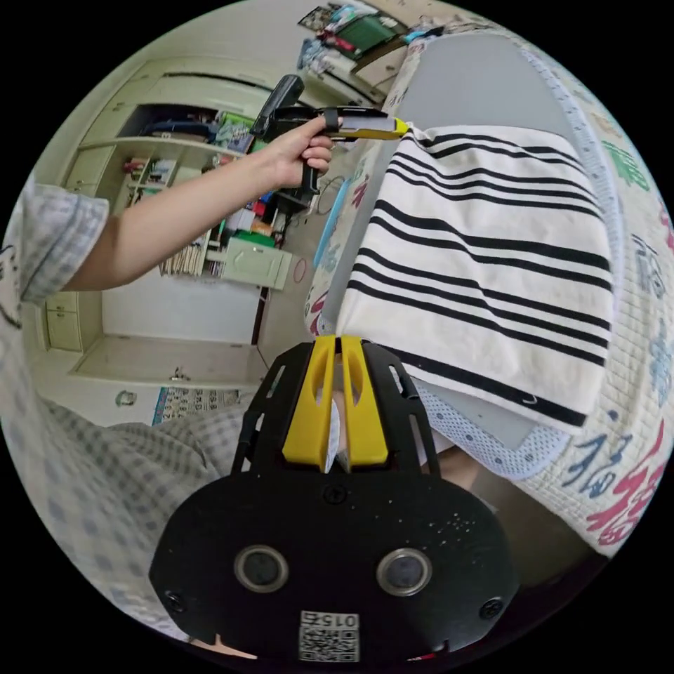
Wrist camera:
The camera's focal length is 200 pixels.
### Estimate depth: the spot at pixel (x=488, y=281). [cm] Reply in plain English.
The spot at pixel (x=488, y=281) appears at a camera distance of 16.1 cm.

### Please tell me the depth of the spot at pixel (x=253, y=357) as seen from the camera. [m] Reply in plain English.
Measured from the camera, the spot at pixel (x=253, y=357) is 2.367 m away.

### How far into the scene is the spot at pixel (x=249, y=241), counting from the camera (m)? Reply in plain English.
From where the picture was taken, the spot at pixel (x=249, y=241) is about 1.644 m away.

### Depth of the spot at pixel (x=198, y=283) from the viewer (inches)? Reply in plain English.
The spot at pixel (x=198, y=283) appears at a camera distance of 79.6 in.

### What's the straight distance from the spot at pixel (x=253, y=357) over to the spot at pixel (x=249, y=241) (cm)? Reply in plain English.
From the spot at pixel (x=253, y=357) to the spot at pixel (x=249, y=241) it is 138.0 cm.

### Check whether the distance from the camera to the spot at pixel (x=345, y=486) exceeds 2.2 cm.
yes

